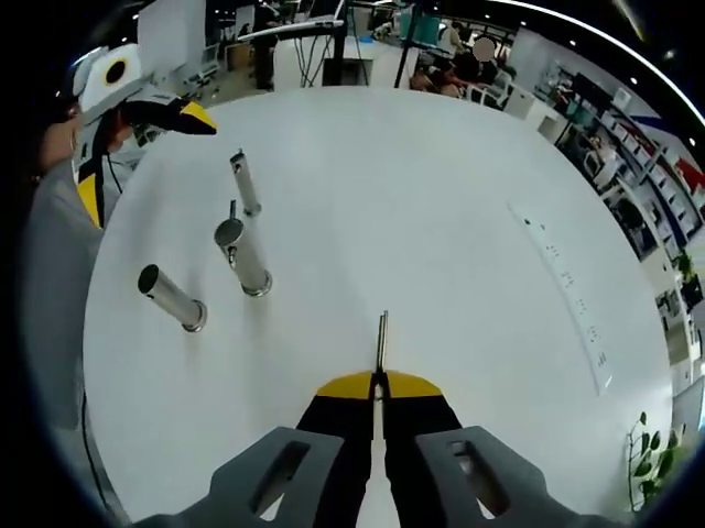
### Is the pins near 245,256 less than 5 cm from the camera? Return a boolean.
False

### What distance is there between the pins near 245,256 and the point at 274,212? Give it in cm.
9.5 cm

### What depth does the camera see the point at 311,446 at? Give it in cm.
4.8 cm

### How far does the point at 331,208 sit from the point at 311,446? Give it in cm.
20.0 cm

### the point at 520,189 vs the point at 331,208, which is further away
The point at 520,189

